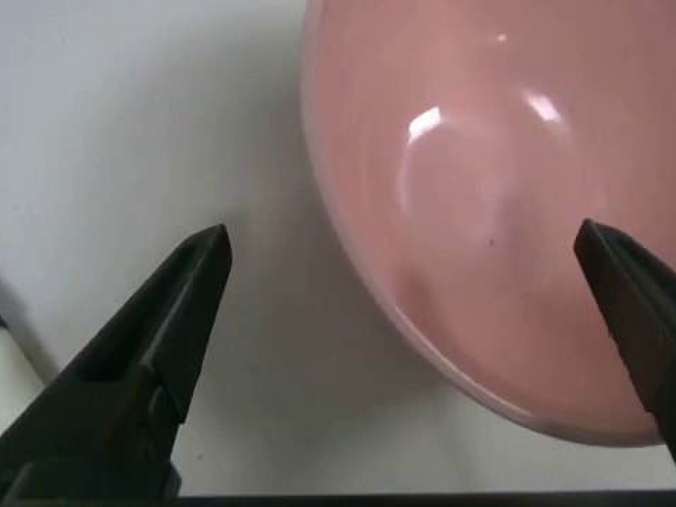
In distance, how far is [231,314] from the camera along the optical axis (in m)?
0.146

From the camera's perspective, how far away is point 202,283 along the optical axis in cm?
10.7

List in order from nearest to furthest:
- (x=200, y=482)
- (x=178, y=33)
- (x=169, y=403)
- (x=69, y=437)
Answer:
(x=69, y=437) → (x=169, y=403) → (x=200, y=482) → (x=178, y=33)

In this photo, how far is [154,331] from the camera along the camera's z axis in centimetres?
9.0

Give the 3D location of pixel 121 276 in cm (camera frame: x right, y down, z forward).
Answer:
(-6.4, 0.7, 14.1)

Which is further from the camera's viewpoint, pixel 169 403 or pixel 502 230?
pixel 502 230

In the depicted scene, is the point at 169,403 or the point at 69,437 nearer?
the point at 69,437

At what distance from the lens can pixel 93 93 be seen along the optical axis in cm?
14.7

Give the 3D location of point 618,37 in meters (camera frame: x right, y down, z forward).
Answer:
(0.089, -0.069, 0.139)

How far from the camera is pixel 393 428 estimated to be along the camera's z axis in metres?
0.150

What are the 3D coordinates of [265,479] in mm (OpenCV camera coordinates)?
(-22, 68, 140)

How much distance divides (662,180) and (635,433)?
88mm

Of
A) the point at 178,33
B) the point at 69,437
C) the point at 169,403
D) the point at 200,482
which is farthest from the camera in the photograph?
the point at 178,33

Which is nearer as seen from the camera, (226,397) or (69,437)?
(69,437)

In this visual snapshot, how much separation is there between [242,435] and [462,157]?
116mm

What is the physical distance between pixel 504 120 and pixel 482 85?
0.049 ft

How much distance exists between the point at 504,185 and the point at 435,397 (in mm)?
79

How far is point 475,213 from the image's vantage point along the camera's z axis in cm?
15.9

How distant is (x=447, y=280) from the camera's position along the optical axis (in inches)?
5.87

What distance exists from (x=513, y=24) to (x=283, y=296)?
11.5cm

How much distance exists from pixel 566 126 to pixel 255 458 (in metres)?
0.152

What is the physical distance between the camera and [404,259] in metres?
0.145

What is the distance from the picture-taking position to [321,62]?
0.313 feet
